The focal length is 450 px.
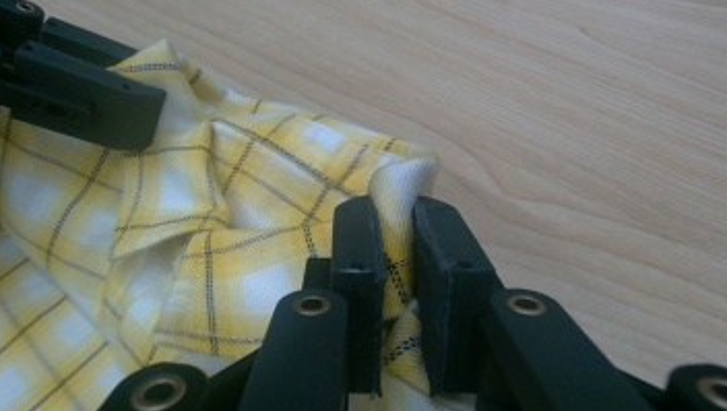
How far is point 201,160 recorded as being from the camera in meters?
0.136

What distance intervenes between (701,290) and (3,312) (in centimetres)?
24.5

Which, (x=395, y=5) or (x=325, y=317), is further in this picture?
(x=395, y=5)

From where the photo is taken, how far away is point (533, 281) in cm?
15.2

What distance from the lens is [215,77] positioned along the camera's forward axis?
23.4cm

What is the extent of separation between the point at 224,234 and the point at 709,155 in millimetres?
179

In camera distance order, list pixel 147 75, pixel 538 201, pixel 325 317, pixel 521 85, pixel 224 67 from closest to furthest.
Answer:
pixel 325 317 → pixel 147 75 → pixel 538 201 → pixel 521 85 → pixel 224 67

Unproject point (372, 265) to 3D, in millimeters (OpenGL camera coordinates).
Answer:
(2, -10, -76)

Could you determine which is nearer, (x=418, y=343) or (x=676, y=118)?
(x=418, y=343)

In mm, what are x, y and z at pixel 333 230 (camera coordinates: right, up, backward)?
(-6, -5, -88)

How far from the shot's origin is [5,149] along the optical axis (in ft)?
0.499

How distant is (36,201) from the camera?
0.505 feet

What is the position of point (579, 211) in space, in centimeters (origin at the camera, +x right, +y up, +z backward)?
(7.8, -0.2, -16.5)

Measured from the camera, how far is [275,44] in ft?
0.803

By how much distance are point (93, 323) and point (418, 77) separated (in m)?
0.170

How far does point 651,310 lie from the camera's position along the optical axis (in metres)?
0.142

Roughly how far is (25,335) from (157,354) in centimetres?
9.5

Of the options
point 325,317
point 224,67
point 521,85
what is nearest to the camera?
point 325,317

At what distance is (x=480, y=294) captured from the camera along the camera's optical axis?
75 millimetres

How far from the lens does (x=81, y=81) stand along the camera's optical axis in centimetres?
11.0

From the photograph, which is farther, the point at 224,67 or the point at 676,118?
the point at 224,67

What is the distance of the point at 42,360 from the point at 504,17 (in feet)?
0.834
